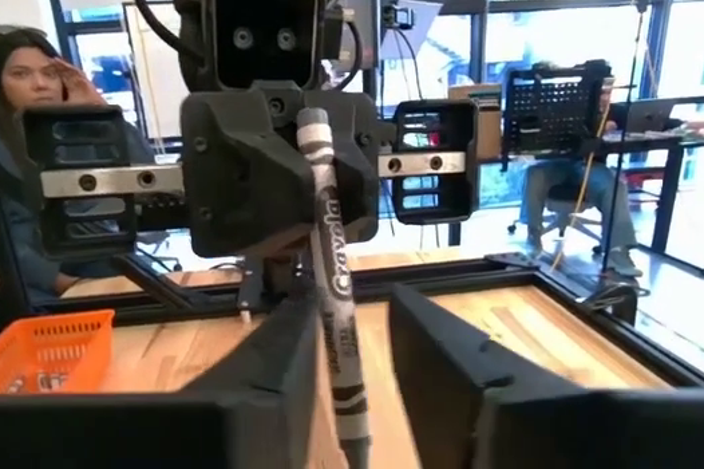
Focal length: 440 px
The range from the camera to the grey crayon located at (313,125) is 123 millimetres.
Getting the TCP in line with the grey crayon located at (313,125) takes 12 millimetres left and 40 millimetres up.
